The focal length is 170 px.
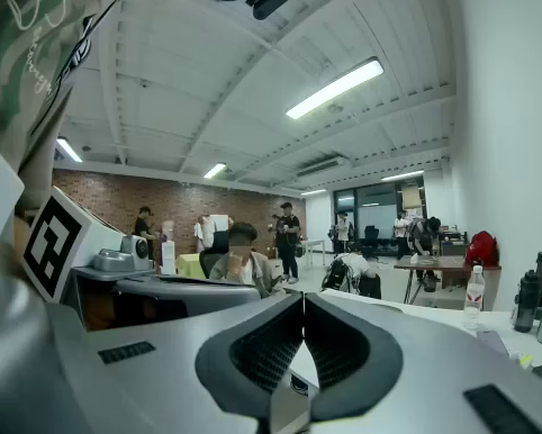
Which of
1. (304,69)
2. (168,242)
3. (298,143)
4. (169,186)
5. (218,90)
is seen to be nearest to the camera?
(304,69)

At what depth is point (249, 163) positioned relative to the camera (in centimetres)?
433.2

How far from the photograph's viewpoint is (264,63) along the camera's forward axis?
4.349 ft

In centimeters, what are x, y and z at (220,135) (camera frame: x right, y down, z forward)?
(-97.3, -150.3, 301.7)

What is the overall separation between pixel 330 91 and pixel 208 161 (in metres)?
3.44

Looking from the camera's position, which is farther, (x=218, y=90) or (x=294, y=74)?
(x=218, y=90)

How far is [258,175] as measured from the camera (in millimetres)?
4955

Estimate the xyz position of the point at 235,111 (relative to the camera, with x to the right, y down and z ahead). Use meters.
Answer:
(-0.582, -1.570, 2.351)

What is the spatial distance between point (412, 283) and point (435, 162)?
336.2 cm

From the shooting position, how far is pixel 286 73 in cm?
163.6

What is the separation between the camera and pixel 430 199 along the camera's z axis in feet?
10.90

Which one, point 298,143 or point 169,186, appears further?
point 169,186

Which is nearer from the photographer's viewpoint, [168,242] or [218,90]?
[218,90]

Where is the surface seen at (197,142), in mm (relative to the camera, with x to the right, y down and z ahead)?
(-1380, -1339, 2933)

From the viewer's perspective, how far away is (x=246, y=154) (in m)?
3.83

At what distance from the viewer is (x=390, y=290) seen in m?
2.28

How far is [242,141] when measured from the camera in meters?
3.24

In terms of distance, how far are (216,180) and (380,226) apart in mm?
5032

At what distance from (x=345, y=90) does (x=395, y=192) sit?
3.88m

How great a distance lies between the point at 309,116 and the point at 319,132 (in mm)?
471

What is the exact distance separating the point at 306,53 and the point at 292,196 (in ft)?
13.24

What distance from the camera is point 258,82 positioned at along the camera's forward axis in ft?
5.89

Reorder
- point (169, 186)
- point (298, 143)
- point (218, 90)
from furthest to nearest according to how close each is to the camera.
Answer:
point (169, 186) > point (298, 143) > point (218, 90)
